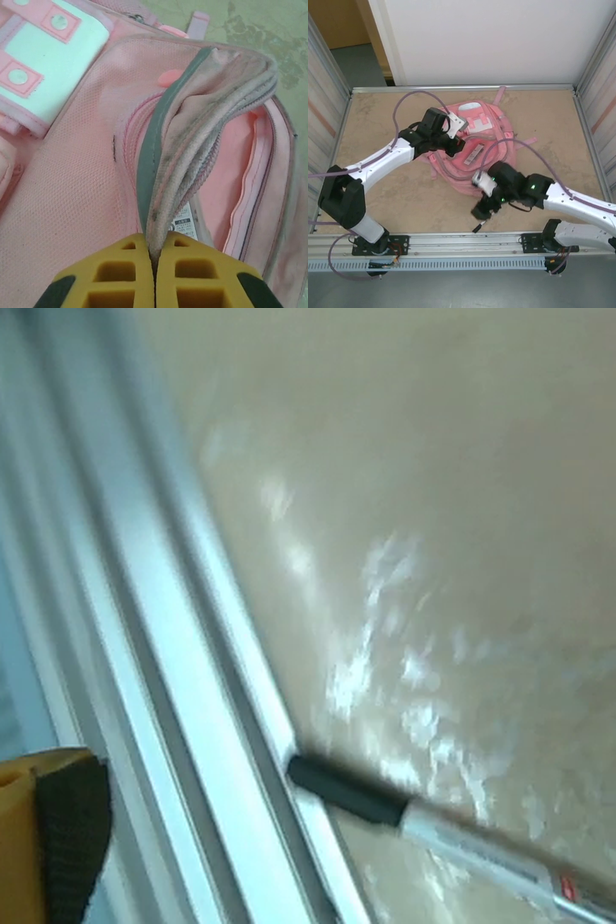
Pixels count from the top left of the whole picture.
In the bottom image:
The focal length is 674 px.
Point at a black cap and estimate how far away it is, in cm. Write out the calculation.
Position in the image: (346, 789)
Opposite edges: (288, 764), (401, 815)
Span in the image = sqrt((401 - 288)^2 + (815 - 764)^2) = 124 px
True span ≈ 3.9 cm
Depth = focal length * true span / span in the image = 674 * 3.9 / 124 = 21.2 cm
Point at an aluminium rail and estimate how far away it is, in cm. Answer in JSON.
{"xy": [108, 558], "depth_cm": 25.0}
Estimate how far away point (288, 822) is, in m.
0.215
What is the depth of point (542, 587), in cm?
20.6
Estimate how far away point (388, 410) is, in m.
0.229
